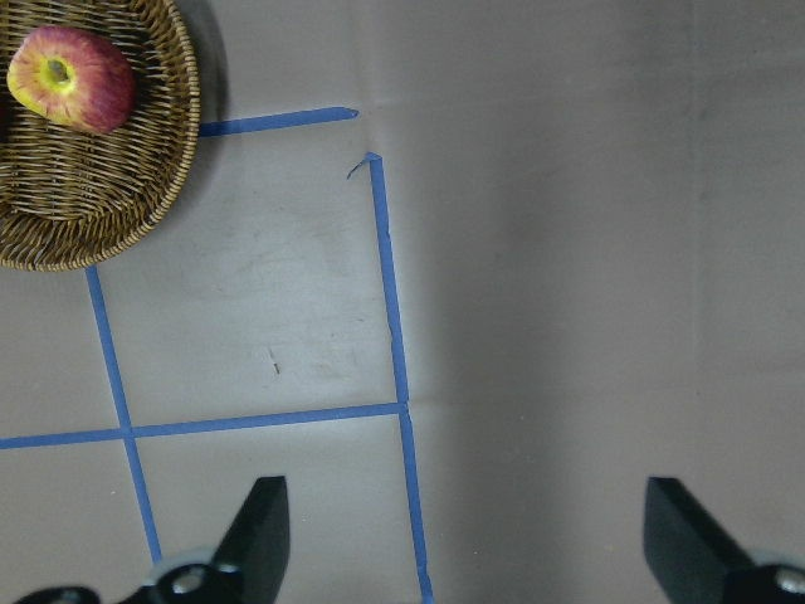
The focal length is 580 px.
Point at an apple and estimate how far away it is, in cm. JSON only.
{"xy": [71, 76], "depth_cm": 37.5}
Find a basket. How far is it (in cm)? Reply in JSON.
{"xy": [82, 195], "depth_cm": 44.5}
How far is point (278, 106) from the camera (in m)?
0.432
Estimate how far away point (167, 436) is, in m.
0.491
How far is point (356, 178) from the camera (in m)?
0.441
